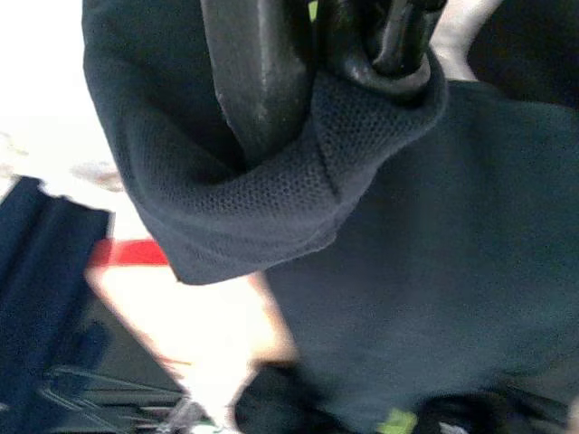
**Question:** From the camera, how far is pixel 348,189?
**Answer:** 5.9 cm

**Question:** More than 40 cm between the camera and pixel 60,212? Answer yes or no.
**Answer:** yes

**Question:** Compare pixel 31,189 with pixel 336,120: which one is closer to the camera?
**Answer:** pixel 336,120

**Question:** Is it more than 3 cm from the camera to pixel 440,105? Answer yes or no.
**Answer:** yes

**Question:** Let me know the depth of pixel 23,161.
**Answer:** 108.4 cm

